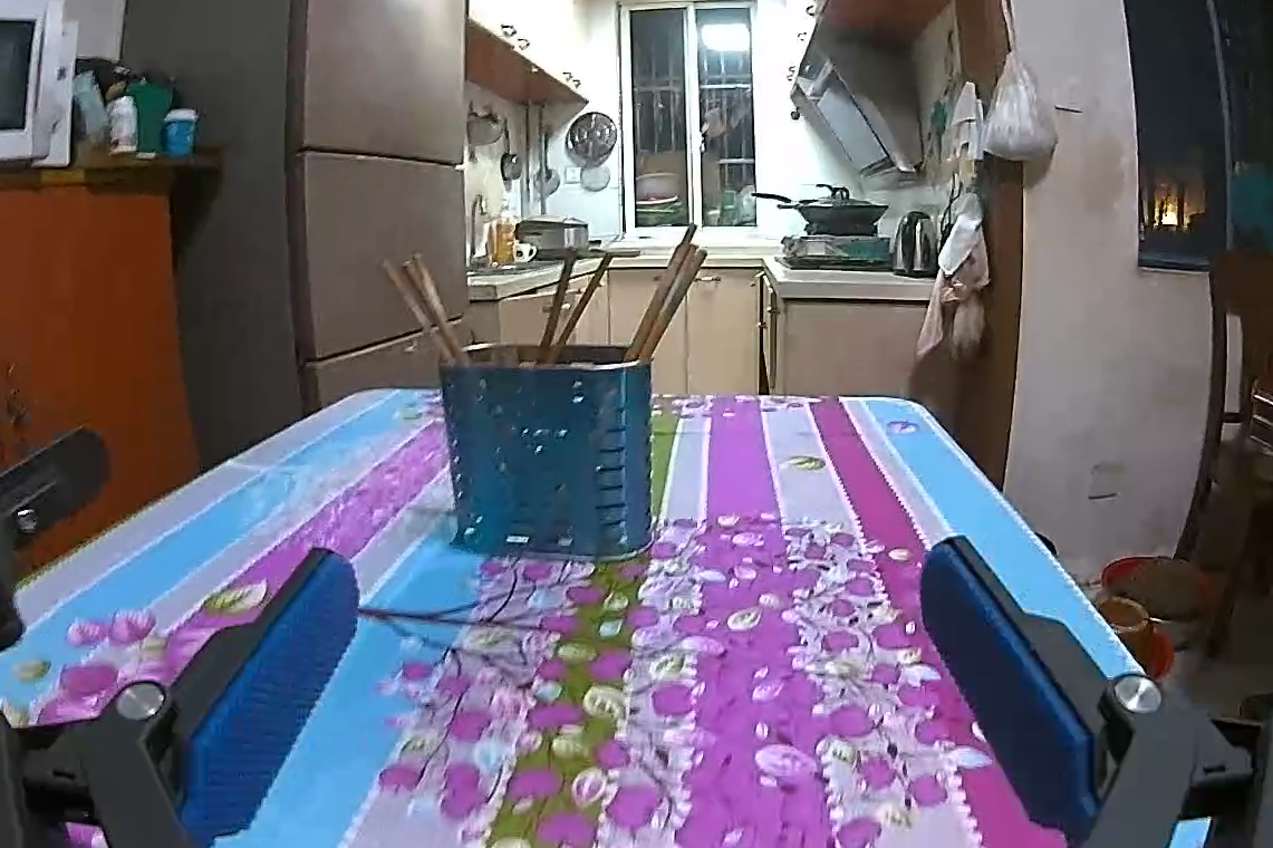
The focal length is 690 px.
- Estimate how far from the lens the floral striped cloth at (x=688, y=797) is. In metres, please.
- It's 0.253 m away.
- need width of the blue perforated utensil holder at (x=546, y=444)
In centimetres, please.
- Around 14.1 cm, I'd say.
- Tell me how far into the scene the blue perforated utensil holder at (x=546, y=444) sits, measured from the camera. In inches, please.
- That's 17.8 in.
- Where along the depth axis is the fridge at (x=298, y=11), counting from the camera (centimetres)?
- The depth is 93.3 cm.
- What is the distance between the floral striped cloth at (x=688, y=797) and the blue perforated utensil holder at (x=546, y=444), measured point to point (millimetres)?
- roughly 255 mm
